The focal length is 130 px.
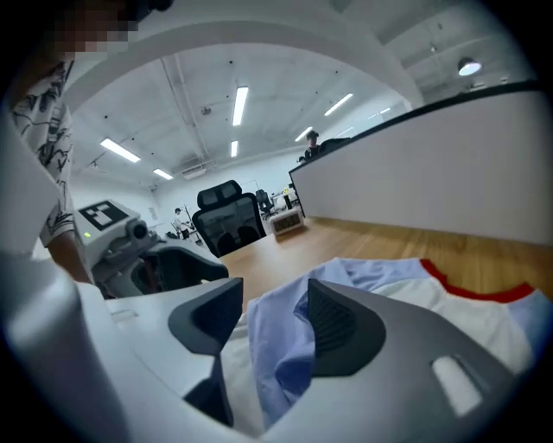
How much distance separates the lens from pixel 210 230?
0.93 metres

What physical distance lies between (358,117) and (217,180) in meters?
6.06

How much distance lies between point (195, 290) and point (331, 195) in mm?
481

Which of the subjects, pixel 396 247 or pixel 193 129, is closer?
pixel 396 247

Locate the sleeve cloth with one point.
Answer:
(281, 347)

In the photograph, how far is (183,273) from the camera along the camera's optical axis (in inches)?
5.73

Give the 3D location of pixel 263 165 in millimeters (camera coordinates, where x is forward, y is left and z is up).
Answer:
(5704, 597, 2300)

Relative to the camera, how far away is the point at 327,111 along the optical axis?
11.349 ft

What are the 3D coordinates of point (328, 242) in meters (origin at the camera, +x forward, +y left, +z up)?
(0.340, -0.143, -0.072)

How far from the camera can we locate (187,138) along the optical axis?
11.078 feet

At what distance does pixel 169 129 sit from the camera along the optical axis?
2.58 meters

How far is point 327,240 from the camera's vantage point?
35.7cm

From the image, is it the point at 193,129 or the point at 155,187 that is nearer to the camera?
the point at 193,129

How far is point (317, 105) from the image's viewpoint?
4034mm

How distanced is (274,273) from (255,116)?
5063 mm

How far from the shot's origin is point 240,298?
8.6 centimetres

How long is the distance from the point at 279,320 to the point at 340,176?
407 mm

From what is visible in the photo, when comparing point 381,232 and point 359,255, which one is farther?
point 381,232
